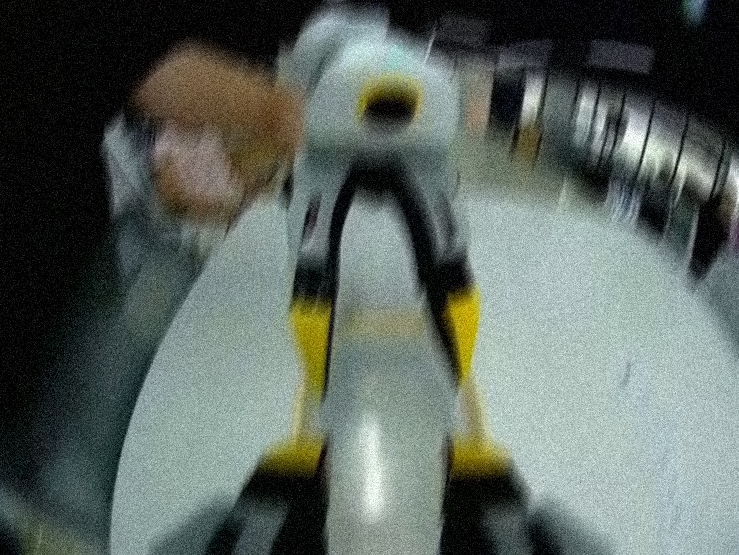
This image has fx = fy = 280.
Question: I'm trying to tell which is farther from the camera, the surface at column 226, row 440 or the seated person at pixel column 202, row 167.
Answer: seated person at pixel column 202, row 167

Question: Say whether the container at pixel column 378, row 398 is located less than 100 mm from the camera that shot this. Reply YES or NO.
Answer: NO

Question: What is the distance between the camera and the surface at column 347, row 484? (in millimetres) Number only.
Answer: 167

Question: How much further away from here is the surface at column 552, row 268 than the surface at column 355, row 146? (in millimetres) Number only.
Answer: 240

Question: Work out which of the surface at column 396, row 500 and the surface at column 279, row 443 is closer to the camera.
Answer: surface at column 396, row 500

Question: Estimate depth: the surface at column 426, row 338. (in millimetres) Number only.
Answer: 278

